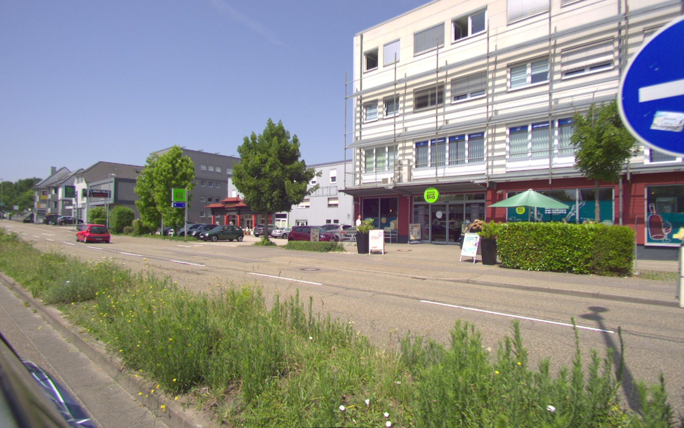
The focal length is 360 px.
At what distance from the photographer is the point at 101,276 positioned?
771 cm

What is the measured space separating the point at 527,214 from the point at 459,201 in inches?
140

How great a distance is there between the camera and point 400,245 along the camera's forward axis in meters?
22.1

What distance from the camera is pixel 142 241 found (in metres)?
31.5

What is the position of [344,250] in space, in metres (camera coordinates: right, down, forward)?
(0.42, 1.92, 18.63)

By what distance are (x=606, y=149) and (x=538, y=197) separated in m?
4.15

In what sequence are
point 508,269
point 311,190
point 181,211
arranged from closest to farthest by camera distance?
point 508,269 < point 311,190 < point 181,211

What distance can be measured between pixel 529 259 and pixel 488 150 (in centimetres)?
861

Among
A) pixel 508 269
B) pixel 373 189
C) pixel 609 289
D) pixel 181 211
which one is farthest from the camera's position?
pixel 181 211

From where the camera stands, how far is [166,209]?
2998cm

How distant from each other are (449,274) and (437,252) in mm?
5941

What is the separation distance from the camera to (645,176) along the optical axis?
574 inches

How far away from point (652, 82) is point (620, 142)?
11.8m

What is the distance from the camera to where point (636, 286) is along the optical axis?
29.5 feet

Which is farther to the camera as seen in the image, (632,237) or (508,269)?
(508,269)

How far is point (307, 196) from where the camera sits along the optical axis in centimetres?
2274

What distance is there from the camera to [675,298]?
7.59 meters

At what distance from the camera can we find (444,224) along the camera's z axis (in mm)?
23847

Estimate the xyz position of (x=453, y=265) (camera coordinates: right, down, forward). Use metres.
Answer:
(4.38, 1.90, 13.34)

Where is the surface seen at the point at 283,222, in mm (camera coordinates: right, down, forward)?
(-7557, 1352, 50547)

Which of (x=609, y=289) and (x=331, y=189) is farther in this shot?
(x=331, y=189)

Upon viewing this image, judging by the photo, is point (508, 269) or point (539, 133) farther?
point (539, 133)

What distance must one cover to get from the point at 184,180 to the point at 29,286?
25.0 meters
